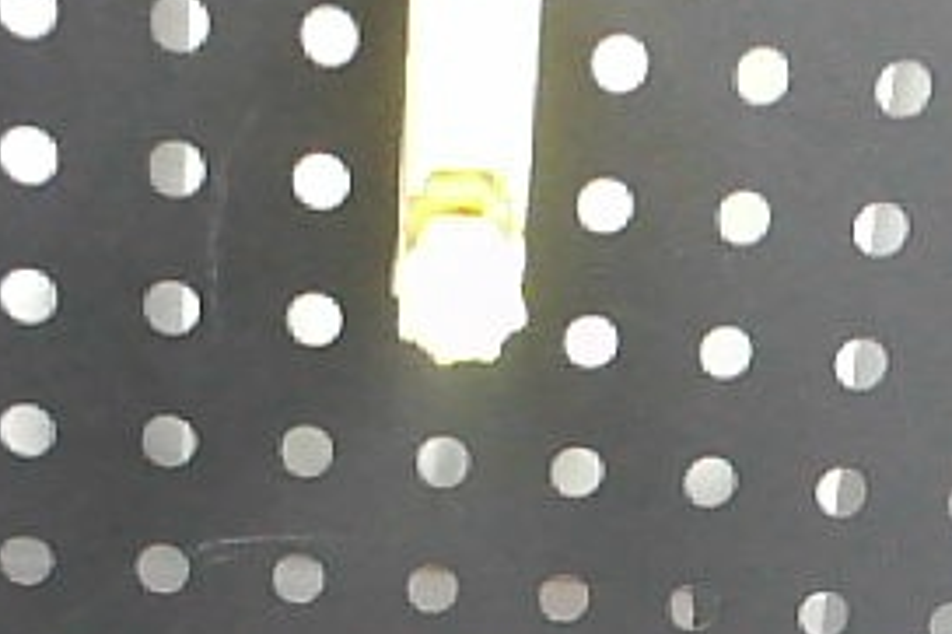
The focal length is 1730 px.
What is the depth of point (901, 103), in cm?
19.5
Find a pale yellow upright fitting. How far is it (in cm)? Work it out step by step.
Pixel: (470, 85)
Endpoints: (403, 93), (536, 98)
Size in the image = √((536 − 403)² + (98 − 93)²) = 133 px
Actual size ≈ 1.4 cm
Depth = focal length × actual size / size in the image = 1730 × 1.4 / 133 = 18.2 cm
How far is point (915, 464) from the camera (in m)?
0.207
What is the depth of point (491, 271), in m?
0.175
